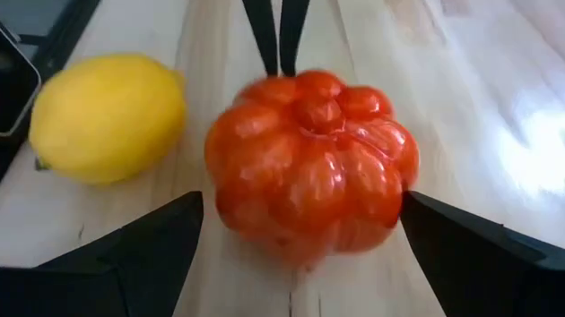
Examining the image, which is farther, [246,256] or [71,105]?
[246,256]

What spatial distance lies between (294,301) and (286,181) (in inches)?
2.43

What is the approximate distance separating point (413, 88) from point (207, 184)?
0.502 ft

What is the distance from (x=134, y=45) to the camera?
0.20 metres

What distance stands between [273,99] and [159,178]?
7.7 centimetres

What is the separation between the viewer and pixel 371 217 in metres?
0.09

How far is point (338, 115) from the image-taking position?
9.9 centimetres

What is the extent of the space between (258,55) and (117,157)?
124 millimetres

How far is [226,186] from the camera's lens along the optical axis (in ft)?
0.32

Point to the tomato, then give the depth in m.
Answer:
[309, 159], 0.091 m

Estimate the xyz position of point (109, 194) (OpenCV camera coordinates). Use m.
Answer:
(-0.081, 0.017, 0.138)

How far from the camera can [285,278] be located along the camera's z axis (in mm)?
127

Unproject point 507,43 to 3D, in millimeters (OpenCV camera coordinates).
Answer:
(191, -98, 249)

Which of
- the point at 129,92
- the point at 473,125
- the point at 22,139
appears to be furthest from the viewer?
the point at 473,125

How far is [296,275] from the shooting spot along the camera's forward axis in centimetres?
12.8

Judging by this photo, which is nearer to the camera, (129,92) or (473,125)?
(129,92)

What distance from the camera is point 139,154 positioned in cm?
12.3

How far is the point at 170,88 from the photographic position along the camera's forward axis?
0.425ft
